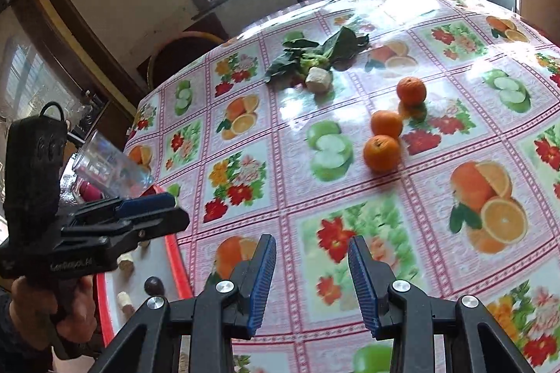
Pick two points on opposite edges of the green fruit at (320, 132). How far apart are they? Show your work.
Physical size ≈ 4.1 cm
Edges: (307, 141), (335, 122)
Size in the image = √((335 − 307)² + (141 − 122)²) = 34 px
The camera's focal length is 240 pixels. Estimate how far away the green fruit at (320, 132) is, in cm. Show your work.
Depth = focal length × physical size / size in the image = 240 × 4.1 / 34 = 28.9 cm
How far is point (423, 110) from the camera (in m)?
0.246
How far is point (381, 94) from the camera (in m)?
0.281
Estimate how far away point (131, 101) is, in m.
1.361
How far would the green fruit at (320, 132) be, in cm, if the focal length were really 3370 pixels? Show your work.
Depth = focal length × physical size / size in the image = 3370 × 4.1 / 34 = 406.4 cm
